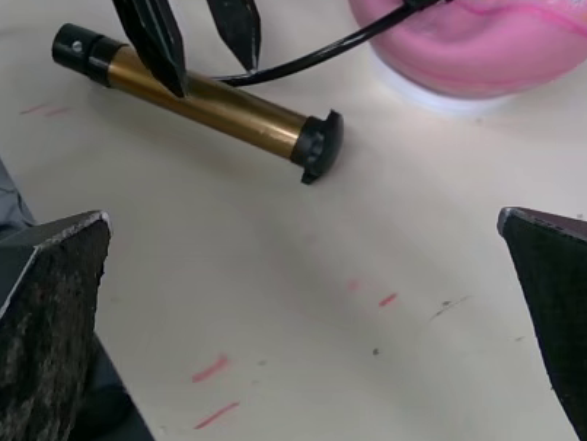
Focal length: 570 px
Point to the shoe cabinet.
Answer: Shoe cabinet not visible
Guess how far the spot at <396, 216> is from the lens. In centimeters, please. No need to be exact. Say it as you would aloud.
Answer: Thirty-three centimetres
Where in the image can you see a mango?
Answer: No mango visible
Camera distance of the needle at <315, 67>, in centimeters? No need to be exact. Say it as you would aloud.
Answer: Not in frame
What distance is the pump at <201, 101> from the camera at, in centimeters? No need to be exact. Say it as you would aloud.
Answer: Thirty-three centimetres
